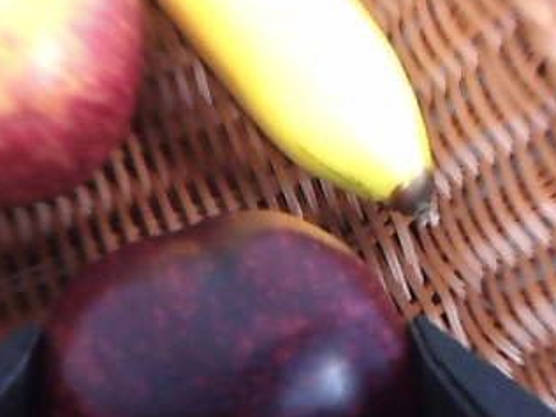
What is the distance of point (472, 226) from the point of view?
193mm

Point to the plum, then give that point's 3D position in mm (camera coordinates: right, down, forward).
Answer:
(231, 389), at (-6, 22, 101)

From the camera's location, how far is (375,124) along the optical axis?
173 millimetres

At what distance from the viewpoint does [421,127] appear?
178 millimetres

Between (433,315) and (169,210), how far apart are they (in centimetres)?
7.1

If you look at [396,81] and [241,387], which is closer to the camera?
[241,387]

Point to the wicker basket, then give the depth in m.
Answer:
[532,171], 0.177 m

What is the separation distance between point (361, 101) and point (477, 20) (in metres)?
0.033

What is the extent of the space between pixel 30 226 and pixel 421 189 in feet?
0.313

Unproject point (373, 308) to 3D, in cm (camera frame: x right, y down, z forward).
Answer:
(1.3, 1.4, 11.2)

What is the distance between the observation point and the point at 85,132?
157 mm

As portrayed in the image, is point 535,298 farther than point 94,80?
Yes

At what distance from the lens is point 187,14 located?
184 mm

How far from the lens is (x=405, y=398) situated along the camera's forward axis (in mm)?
111

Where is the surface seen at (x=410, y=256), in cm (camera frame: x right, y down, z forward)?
(3.4, 1.2, 20.7)

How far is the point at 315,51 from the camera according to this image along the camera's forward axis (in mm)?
175

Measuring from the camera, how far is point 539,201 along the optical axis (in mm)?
177

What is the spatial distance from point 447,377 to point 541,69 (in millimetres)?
90
